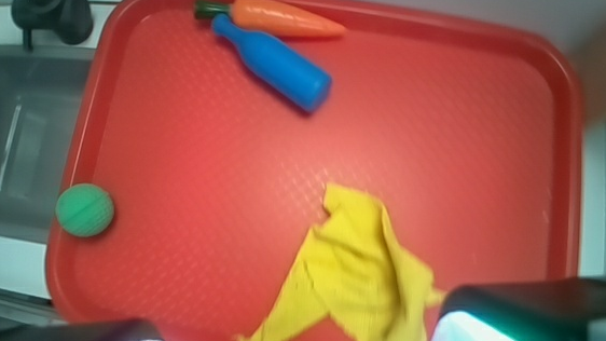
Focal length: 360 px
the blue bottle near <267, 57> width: 3.0 cm.
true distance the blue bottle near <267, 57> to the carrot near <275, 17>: 4.1 cm.
